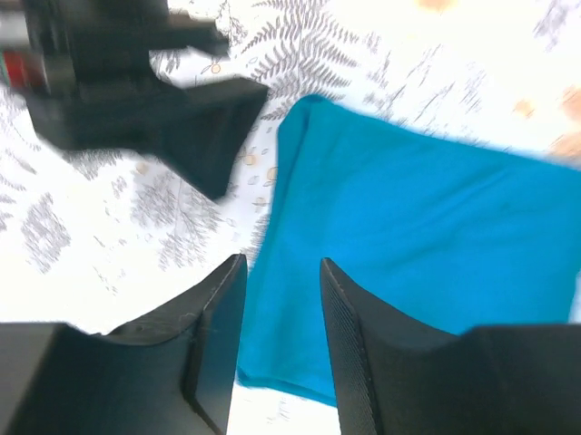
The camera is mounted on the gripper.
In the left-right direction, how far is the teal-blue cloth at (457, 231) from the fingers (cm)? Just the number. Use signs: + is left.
-11.7

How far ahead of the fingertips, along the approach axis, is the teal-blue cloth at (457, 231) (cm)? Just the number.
6.4

